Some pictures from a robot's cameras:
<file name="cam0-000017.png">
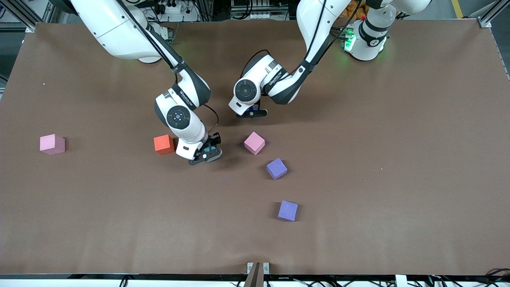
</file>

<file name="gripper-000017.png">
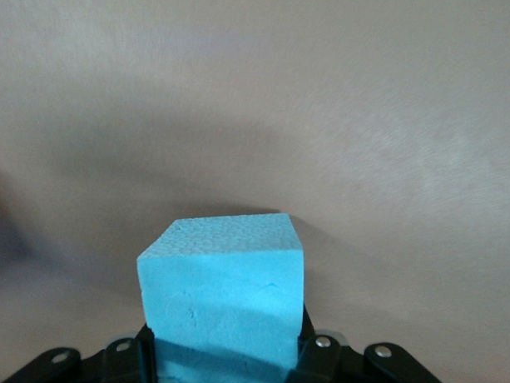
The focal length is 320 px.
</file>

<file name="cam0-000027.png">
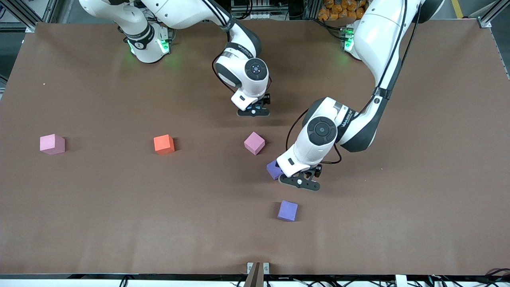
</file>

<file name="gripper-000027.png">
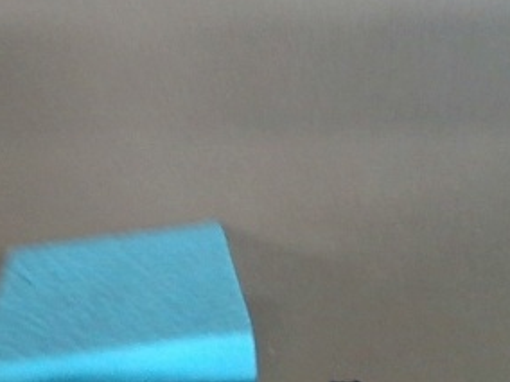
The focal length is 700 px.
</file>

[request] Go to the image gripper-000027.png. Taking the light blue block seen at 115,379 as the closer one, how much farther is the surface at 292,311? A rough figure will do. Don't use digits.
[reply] Seventy-five millimetres.
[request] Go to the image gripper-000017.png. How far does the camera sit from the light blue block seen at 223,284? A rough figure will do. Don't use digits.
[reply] One hundred fifteen millimetres.
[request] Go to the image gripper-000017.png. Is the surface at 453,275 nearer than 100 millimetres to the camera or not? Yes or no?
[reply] No.
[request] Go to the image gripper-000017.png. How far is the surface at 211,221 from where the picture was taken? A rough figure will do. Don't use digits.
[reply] One hundred fifty-nine millimetres.
